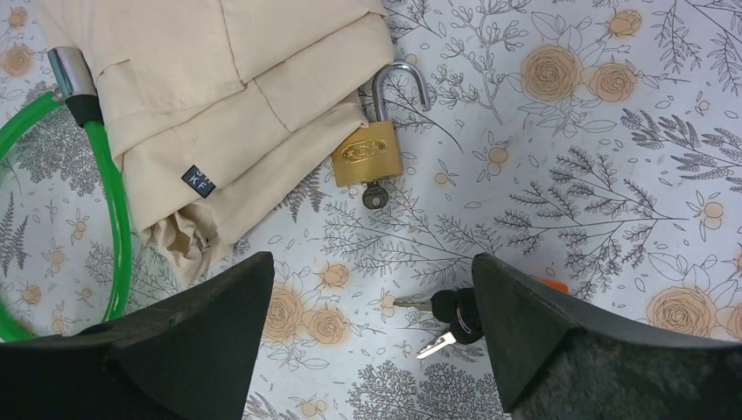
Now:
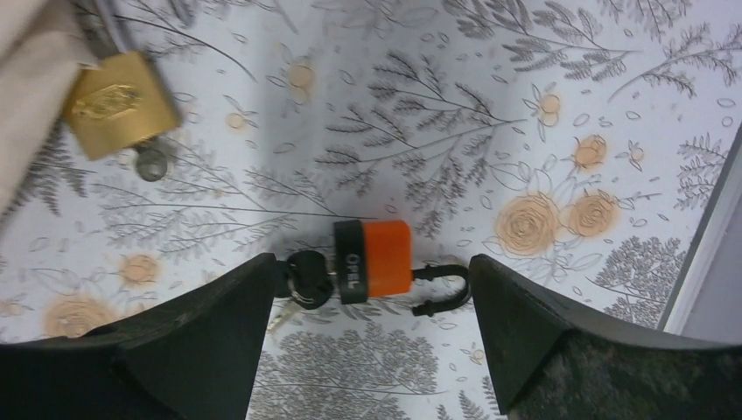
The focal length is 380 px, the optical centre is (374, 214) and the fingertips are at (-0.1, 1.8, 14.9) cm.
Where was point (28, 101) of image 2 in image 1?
[322, 140]
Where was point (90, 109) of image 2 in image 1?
[352, 152]
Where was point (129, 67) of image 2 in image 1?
[384, 130]
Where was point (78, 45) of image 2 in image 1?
[361, 112]
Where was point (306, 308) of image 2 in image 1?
[459, 341]
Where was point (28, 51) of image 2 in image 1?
[332, 112]
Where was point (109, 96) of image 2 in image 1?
[367, 146]
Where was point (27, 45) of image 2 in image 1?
[335, 108]
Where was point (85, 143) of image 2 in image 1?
[338, 174]
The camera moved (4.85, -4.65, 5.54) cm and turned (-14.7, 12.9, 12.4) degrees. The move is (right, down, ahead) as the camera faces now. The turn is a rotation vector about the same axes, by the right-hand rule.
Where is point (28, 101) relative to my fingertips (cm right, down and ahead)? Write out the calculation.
In image 1: (322, 140)
Lens distortion: small
Corrected for the turn = (322, 140) rotated by (14.7, -12.9, -12.4) degrees = (193, 48)
Parallax in x = 193 − 28 = 165 px
Pixels from centre = 193 − 374 = -181 px
Depth = (focal length × move right − pixels from centre × move ahead) / parallax = (380 × 4.85 − (-181) × 5.54) / 165 = (1843 − (-1002.74)) / 165 = 2845.74 / 165 = 17.2 cm
Right of the camera ≈ -15.9 cm
Down from the camera ≈ -5.2 cm
Offset = (right, down, depth) − fingertips = (-15.9, -5.2, 17.2) − (-0.1, 1.8, 14.9) = (-15.8, -7.0, 2.3) cm
Between the fingers? no
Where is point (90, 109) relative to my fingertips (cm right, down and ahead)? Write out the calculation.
In image 1: (352, 152)
Lens distortion: small
Corrected for the turn = (352, 152) rotated by (14.7, -12.9, -12.4) degrees = (232, 57)
Parallax in x = 232 − 90 = 142 px
Pixels from centre = 232 − 374 = -142 px
Depth = (focal length × move right − pixels from centre × move ahead) / parallax = (380 × 4.85 − (-142) × 5.54) / 142 = (1843 − (-786.68)) / 142 = 2629.68 / 142 = 18.5 cm
Right of the camera ≈ -14.0 cm
Down from the camera ≈ -5.2 cm
Offset = (right, down, depth) − fingertips = (-14.0, -5.2, 18.5) − (-0.1, 1.8, 14.9) = (-13.9, -7.0, 3.6) cm
Between the fingers? no
